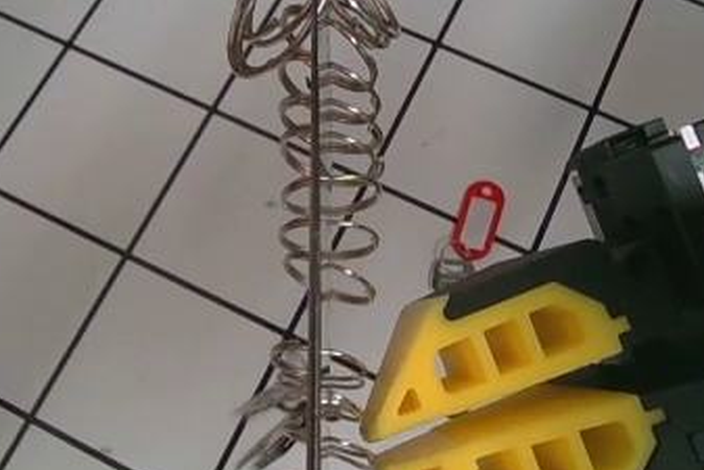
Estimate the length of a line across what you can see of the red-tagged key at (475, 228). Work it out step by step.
Real size ≈ 4.8 cm
Edge pixels: (467, 260), (489, 181)
Size in the image = √((489 − 467)² + (260 − 181)²) = 82 px
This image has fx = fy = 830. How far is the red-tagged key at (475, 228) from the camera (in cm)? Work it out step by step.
Distance from the camera = focal length × real size ÷ size in the image = 830 × 4.8 ÷ 82 = 48.6 cm
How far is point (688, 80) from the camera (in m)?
0.492
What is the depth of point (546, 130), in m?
0.482
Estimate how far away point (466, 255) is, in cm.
45.6
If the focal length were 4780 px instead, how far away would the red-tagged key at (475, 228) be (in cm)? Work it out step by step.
Distance from the camera = focal length × real size ÷ size in the image = 4780 × 4.8 ÷ 82 = 279.8 cm
